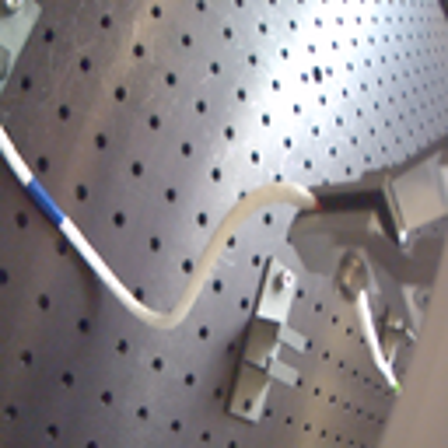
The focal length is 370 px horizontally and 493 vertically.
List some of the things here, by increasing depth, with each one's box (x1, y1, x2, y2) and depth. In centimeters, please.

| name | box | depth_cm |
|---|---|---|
| metal plate | [0, 0, 448, 448] | 21.1 |
| silver metal bracket | [228, 259, 308, 424] | 25.7 |

